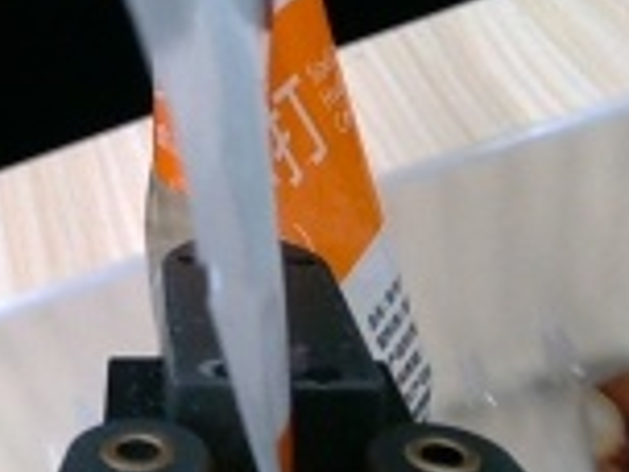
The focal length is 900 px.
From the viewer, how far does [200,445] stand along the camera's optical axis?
0.234 ft

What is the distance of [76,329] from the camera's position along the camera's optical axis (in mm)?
217

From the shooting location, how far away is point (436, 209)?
22.8cm

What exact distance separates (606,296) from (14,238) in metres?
0.22

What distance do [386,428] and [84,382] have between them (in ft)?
0.55

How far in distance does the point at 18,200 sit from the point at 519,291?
0.21 metres

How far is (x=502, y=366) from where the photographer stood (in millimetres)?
278

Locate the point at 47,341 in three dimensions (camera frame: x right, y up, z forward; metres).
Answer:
(-0.067, -0.026, 0.217)

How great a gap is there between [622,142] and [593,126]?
0.035 feet

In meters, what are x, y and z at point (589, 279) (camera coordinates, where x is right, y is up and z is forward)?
(0.073, -0.012, 0.264)

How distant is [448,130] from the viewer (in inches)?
14.15

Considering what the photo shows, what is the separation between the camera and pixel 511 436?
0.27 metres

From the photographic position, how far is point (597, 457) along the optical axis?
10.31 inches

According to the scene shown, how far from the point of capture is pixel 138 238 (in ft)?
1.13

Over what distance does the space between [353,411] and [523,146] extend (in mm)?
157

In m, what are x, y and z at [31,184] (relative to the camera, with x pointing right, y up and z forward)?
(-0.122, 0.022, 0.376)

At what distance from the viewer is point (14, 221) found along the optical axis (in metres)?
0.36

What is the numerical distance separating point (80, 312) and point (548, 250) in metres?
0.12
